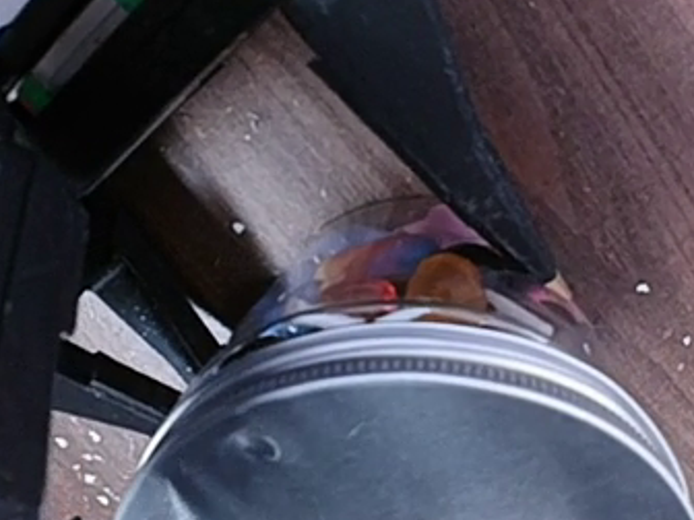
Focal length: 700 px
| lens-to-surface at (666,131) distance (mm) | 166 |
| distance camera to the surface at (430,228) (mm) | 150 |
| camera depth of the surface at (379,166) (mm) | 177 |
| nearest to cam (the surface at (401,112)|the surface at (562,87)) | surface at (401,112) |
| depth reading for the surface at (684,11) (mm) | 158 |
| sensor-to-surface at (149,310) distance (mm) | 174 |
